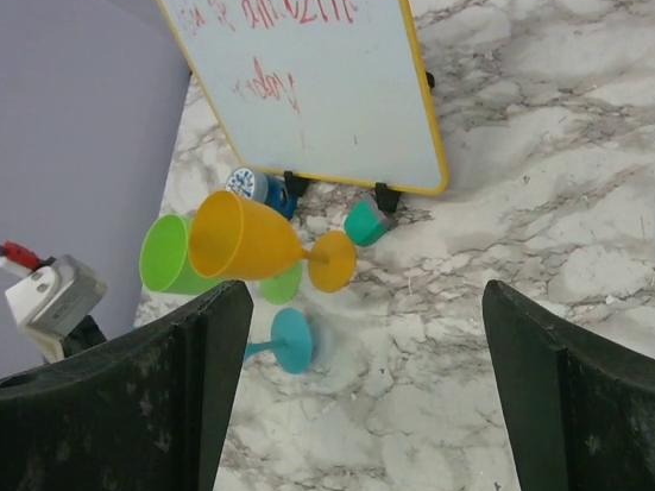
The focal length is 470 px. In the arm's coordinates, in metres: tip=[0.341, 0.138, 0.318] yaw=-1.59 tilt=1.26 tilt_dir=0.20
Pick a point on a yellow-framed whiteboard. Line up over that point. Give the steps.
Yellow-framed whiteboard: at (295, 33)
Spot straight below the gripper: (581, 350)
Offset right in the picture ≈ -0.182 m
Offset up in the picture ≈ 0.296 m
Picture right, in the arm's axes = (cos(yaw), sin(yaw)) = (cos(-1.59), sin(-1.59)) = (-0.019, -1.000)
Picture up, in the arm's axes = (-sin(yaw), cos(yaw)) = (1.000, -0.019)
Move = offset right · picture right + offset up · picture up = -0.182 · (-0.019, -1.000) + 0.296 · (1.000, -0.019) = (0.299, 0.176) m
New position = tip + move = (0.341, 0.138) + (0.299, 0.176) = (0.640, 0.314) m
Distance to move = √(0.299² + 0.176²) = 0.347 m
Already lined up (within 0.02 m)? 0.347 ≥ 0.02, so no
